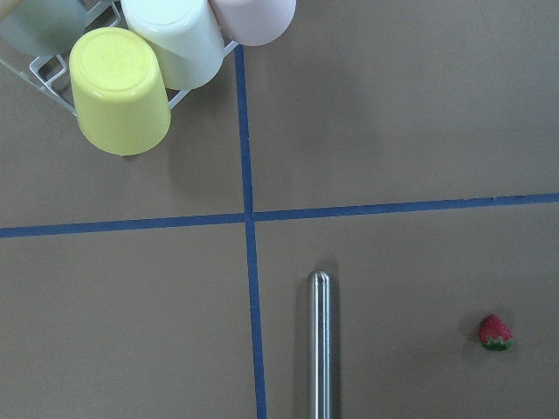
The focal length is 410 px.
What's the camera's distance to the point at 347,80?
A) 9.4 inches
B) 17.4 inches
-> B
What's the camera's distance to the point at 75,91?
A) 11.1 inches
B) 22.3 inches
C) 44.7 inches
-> A
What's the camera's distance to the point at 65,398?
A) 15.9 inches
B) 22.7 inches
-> A
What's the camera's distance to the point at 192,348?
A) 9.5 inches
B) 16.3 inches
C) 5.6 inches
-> B
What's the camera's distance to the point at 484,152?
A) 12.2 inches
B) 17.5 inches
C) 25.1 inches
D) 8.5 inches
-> B
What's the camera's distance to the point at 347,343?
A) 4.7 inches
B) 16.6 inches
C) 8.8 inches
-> B
